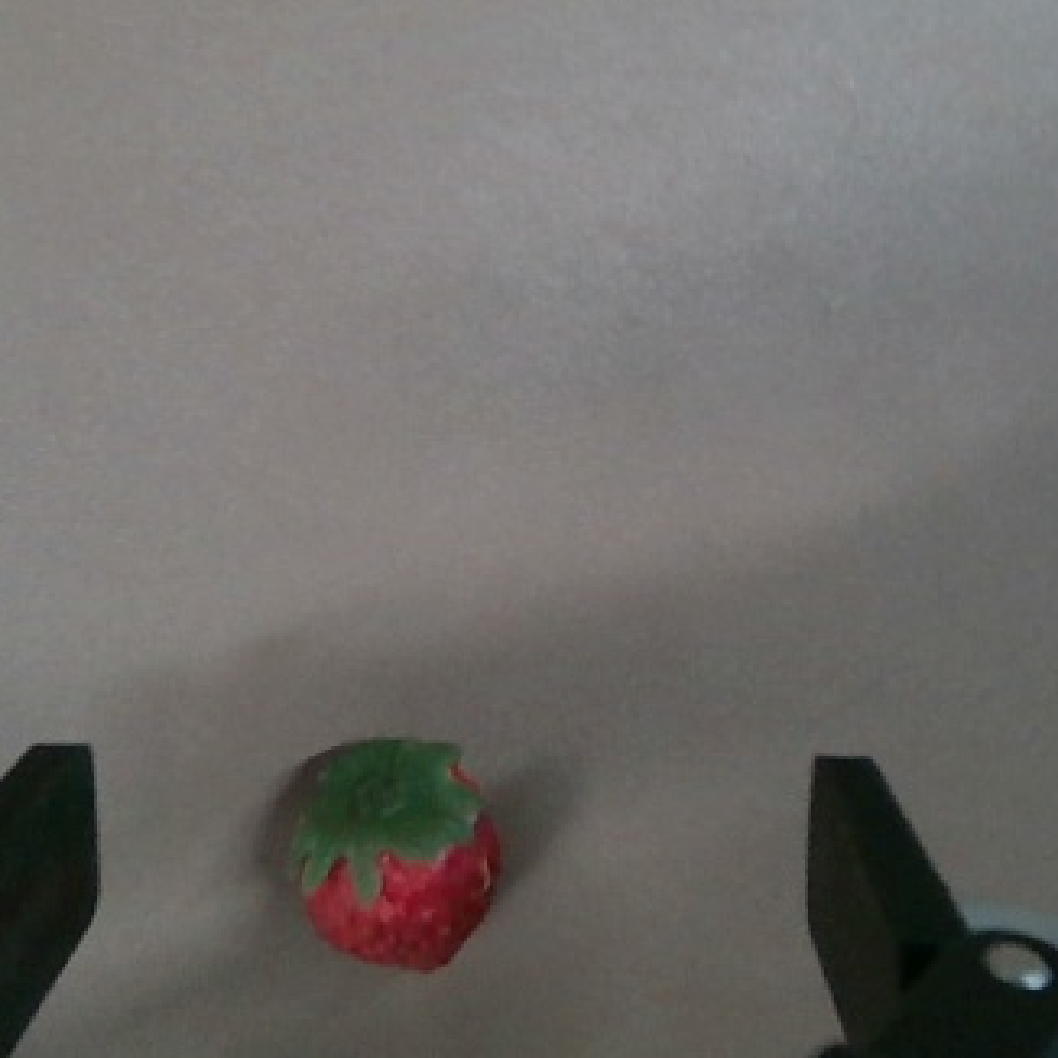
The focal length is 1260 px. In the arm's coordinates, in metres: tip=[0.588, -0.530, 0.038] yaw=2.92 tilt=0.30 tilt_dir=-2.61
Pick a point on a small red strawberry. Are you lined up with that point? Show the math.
Small red strawberry: at (397, 845)
Where the gripper would land: (430, 791)
Error right in the picture: about -0.006 m
Error up in the picture: about -0.006 m
Picture right, in the arm's axes = (cos(yaw), sin(yaw)) = (cos(2.92), sin(2.92)) = (-0.976, 0.220)
Picture up, in the arm's axes = (-sin(yaw), cos(yaw)) = (-0.220, -0.976)
Move = error right * picture right + error up * picture up = -0.006 * (-0.976, 0.220) + (-0.006) * (-0.220, -0.976) = (0.007, 0.005) m
Target = tip + move = (0.588, -0.530) + (0.007, 0.005) = (0.595, -0.525) m
Length of the move = sqrt(0.007^2 + 0.005^2) = 0.009 m
Lined up (within 0.02 m)? 0.009 < 0.02, so yes
